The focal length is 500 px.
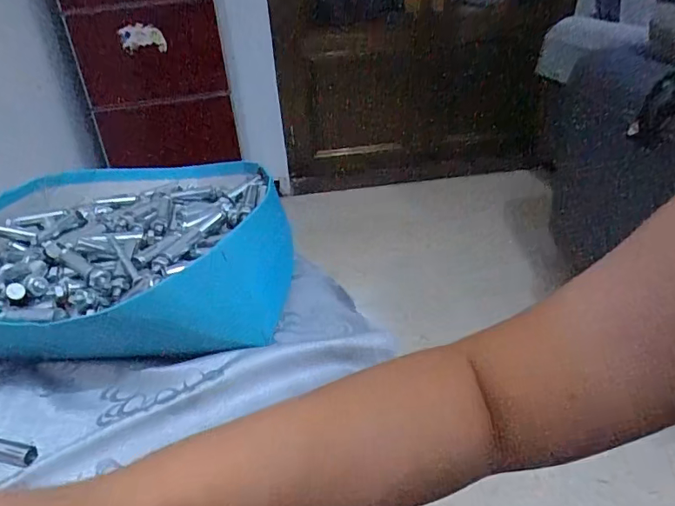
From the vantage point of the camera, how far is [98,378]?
1.193 ft

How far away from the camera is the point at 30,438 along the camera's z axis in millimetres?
317

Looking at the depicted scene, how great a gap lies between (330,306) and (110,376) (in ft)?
0.63

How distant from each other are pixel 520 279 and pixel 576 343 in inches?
11.44

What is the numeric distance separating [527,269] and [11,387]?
511 millimetres

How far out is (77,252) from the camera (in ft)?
1.17

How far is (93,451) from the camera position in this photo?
0.993 ft

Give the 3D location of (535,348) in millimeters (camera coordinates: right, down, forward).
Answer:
(118, 57, 305)

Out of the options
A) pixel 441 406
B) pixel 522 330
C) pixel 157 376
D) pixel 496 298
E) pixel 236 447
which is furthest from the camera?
pixel 496 298

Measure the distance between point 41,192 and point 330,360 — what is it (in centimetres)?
37.6

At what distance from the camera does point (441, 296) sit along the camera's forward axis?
0.58 metres

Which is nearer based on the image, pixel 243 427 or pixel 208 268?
pixel 243 427

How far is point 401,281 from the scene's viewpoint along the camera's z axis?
22.03 inches

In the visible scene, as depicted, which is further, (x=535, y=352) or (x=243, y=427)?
(x=535, y=352)

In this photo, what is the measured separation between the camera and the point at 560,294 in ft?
1.01

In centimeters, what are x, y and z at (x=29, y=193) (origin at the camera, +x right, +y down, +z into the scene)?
(-32.7, -6.3, 50.8)

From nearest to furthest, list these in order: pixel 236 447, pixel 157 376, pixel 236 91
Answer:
pixel 236 447, pixel 157 376, pixel 236 91

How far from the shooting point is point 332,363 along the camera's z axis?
1.191 ft

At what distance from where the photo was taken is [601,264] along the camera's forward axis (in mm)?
290

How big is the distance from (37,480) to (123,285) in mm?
128

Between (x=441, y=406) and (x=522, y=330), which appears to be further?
(x=522, y=330)

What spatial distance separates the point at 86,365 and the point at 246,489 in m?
0.23

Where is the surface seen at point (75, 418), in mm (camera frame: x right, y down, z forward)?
(-182, 115, 335)
